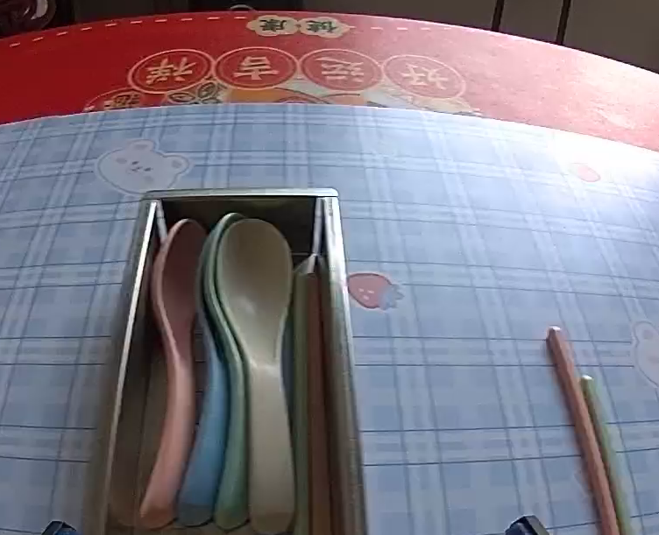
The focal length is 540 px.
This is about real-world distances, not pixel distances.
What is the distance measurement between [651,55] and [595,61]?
3.384 feet

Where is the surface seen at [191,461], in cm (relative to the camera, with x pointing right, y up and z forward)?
(-5.4, -7.4, 19.5)

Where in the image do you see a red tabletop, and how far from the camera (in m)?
[470, 52], 0.509 m

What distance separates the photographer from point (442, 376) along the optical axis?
0.827 feet

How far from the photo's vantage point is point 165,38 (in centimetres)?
48.4

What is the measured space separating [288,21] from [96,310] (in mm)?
391

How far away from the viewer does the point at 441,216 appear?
1.082 feet

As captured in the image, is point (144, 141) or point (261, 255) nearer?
point (261, 255)

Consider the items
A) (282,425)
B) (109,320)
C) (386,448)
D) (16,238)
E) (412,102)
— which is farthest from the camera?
(412,102)

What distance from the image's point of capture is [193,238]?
256 millimetres

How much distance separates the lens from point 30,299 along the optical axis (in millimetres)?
263

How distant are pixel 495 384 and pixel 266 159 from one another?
0.668 ft

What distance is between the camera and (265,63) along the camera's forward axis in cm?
45.1

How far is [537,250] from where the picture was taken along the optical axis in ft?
1.047

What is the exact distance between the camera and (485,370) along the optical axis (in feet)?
0.843

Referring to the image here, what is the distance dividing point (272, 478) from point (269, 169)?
213 millimetres

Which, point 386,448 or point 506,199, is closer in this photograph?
point 386,448

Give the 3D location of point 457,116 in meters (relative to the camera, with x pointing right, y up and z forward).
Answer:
(0.103, 0.124, 0.416)
